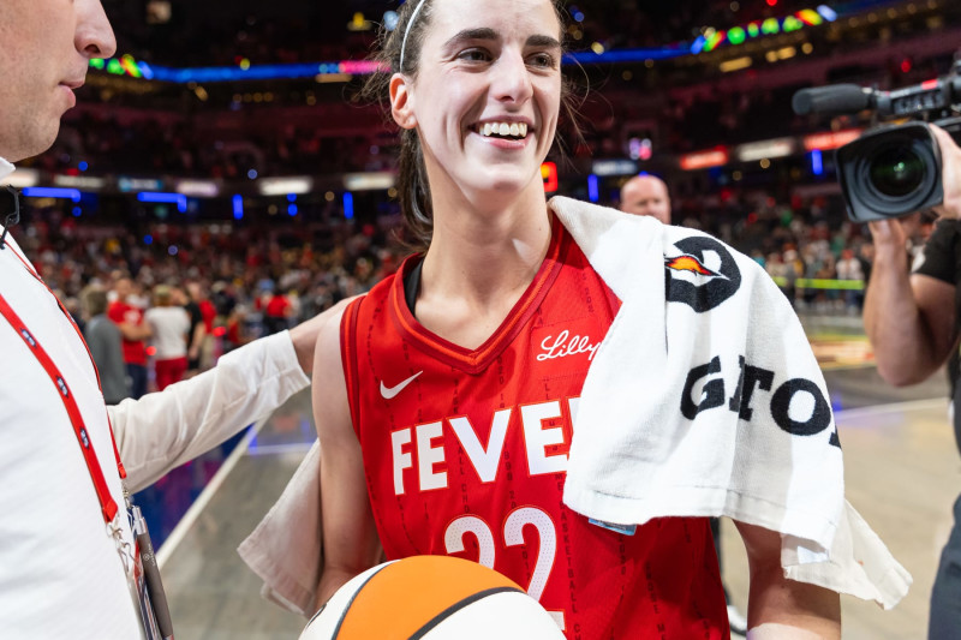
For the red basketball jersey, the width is 468 mm.
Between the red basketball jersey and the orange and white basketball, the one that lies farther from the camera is the red basketball jersey.
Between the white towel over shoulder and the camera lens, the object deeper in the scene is the camera lens.
